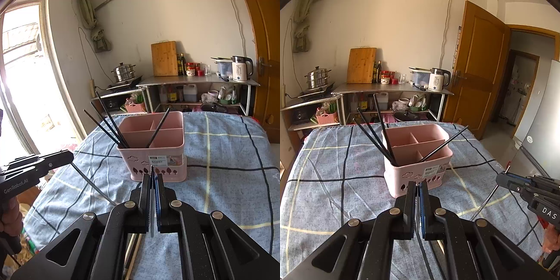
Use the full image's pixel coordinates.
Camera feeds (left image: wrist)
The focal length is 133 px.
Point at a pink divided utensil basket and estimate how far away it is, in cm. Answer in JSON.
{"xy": [158, 164], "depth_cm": 29.2}
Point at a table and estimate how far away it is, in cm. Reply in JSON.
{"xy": [238, 172], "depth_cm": 28.1}
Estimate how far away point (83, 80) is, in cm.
130.3
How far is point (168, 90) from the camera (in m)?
1.487
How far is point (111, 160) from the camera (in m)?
0.421
